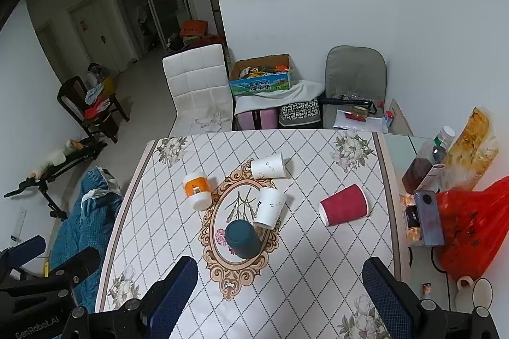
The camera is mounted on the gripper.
(1) If the bottle at 431,156 tows the red cup behind it, which way is the pair heading in the image, right or left?
Solution: Right
(2) If a flashlight at the bottle at 431,156 were aimed straight at the red cup, which way across the photo would its beam point, right or left?
Solution: Left
